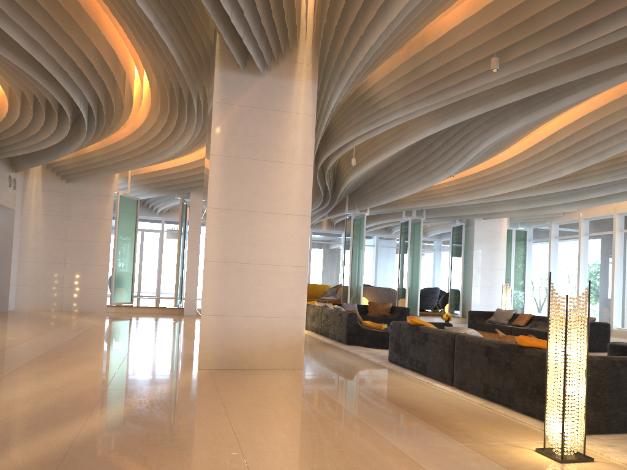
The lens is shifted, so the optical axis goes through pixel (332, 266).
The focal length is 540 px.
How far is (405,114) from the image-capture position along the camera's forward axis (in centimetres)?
767

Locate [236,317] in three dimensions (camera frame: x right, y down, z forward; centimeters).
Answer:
(-113, 61, 639)

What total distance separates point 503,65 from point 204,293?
4.31 metres

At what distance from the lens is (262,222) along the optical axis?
6504 mm

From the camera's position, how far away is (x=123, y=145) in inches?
461

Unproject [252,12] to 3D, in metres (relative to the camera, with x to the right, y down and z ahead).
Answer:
(-0.81, -2.57, 5.49)

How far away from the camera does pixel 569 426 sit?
11.3 ft

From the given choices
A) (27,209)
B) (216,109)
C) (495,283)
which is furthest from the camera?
(495,283)

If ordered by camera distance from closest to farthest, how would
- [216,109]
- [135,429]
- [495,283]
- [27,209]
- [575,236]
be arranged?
[135,429] < [216,109] < [27,209] < [575,236] < [495,283]

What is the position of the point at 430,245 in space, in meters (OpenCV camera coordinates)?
(4.74, -1.02, 26.13)

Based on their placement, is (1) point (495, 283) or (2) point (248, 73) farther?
(1) point (495, 283)

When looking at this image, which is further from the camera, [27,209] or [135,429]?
[27,209]

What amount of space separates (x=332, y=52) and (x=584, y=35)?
2808mm

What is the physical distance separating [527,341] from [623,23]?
9.86 feet

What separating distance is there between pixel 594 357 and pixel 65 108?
792 centimetres

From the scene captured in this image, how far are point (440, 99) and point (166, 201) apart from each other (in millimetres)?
13444

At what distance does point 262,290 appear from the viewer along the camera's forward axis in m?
6.48

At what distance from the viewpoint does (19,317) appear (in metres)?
12.1

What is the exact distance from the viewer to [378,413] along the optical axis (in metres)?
4.48

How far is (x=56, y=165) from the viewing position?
566 inches

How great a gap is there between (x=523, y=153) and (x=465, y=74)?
5.30m

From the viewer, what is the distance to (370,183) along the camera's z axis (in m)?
15.2

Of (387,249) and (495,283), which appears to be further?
(387,249)
